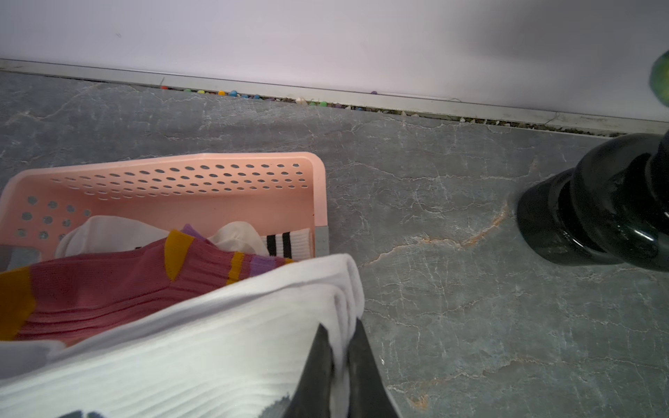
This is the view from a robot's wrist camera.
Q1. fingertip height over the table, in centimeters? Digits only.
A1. 16.8

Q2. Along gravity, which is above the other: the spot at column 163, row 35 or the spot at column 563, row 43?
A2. spot at column 563, row 43

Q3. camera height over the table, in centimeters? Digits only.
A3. 27.4

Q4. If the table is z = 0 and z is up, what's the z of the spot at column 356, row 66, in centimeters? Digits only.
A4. 4.1

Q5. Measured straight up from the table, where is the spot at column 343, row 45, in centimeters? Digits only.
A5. 6.5

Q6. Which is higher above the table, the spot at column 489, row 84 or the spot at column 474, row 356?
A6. spot at column 489, row 84

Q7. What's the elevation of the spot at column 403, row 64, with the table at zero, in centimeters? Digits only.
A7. 4.9

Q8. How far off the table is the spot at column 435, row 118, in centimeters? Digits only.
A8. 0.0

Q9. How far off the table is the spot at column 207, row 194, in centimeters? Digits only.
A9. 1.7

